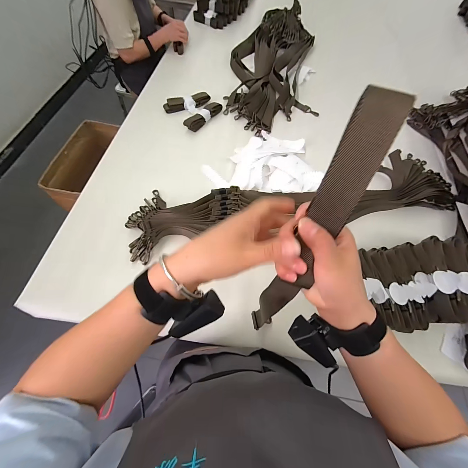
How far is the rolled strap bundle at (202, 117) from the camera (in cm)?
84.4
